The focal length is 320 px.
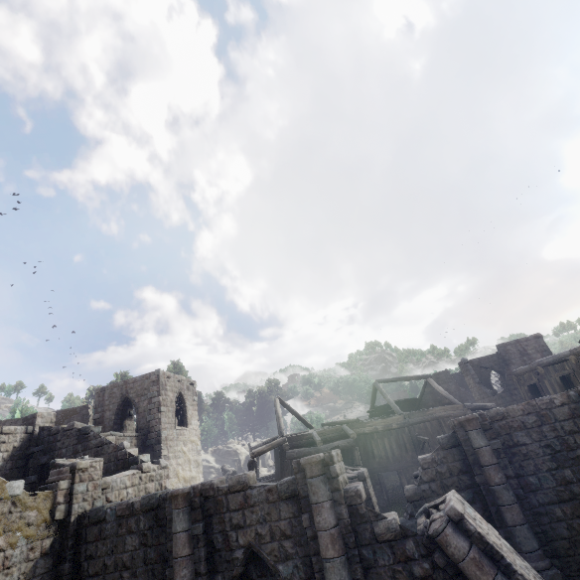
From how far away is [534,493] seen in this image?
12.0 m

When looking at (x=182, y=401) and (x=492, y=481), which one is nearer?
(x=492, y=481)

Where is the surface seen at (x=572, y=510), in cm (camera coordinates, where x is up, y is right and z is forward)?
(-773, 981, 1149)

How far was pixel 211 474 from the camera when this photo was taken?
1580 inches

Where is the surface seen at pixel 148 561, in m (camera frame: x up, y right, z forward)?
(-8.84, -4.61, 10.42)

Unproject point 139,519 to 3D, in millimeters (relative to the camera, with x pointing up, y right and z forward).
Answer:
(-7946, -5195, 11008)

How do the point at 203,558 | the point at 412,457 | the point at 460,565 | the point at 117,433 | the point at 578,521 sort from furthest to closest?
the point at 412,457 → the point at 117,433 → the point at 578,521 → the point at 203,558 → the point at 460,565

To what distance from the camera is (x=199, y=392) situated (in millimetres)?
66181

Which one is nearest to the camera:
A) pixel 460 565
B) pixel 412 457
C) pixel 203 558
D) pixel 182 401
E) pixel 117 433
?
pixel 460 565

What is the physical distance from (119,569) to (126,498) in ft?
13.4

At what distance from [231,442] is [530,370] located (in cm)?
3753

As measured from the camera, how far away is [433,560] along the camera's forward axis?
8.34 meters

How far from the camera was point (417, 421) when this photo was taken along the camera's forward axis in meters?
23.9

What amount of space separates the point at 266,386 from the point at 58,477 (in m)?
60.6

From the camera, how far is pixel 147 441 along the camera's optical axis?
2360 cm

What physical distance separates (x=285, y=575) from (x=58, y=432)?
17.6 meters

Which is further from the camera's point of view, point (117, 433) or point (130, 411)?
point (130, 411)

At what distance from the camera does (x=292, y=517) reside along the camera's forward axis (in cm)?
962

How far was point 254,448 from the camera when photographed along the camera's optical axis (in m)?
25.2

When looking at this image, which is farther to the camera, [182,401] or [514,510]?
[182,401]

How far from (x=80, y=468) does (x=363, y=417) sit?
241 ft

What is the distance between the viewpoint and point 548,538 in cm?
1141

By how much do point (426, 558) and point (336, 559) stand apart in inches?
90.5
